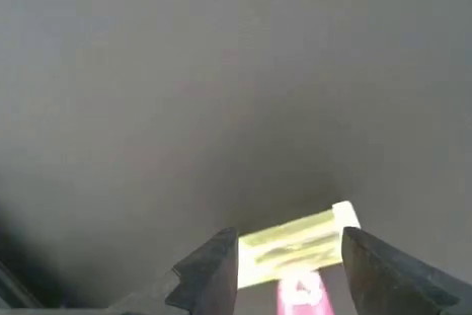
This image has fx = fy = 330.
**Is the lateral offset of the pink bottle @ (300, 303) from the gripper's approach axis more than 2 cm?
A: No
B: Yes**
B: Yes

**Does the distance from the fingertips to the yellow bottle @ (297, 241), in a straight line, come to at most 1 cm?
A: No
B: Yes**
A: No

